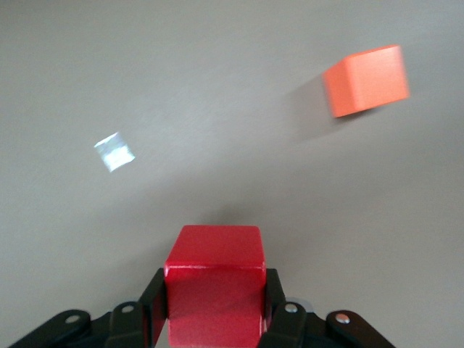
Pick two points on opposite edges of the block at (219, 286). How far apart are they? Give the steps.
Physical size ≈ 4.9 cm
Opposite edges: (166, 286), (264, 286)
Apparent size = 264 − 166 = 98 px
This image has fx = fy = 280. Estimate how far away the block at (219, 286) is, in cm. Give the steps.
Distance from the camera = focal length × physical size / apparent size = 280 × 4.9 / 98 = 14.0 cm
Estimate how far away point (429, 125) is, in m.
0.311
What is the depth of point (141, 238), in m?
0.275
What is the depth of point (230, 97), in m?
0.277
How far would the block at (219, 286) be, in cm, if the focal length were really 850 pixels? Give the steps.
Distance from the camera = focal length × physical size / apparent size = 850 × 4.9 / 98 = 42.5 cm
